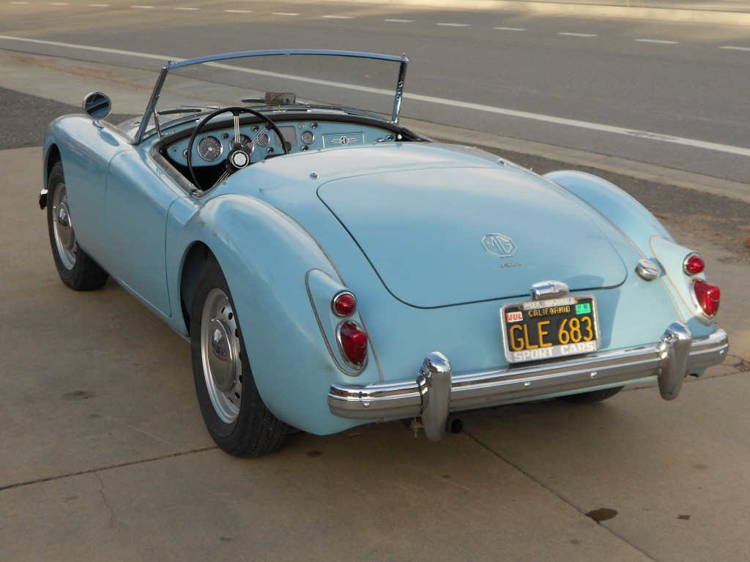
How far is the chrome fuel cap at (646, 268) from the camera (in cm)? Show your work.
Endpoints: (635, 270), (661, 270)
Physical size ≈ 7.8 cm
Size in the image = 661 - 635 = 26 px
Focal length ≈ 1210 px
Distance from the camera = focal length * physical size / size in the image = 1210 * 7.8 / 26 = 363.0 cm
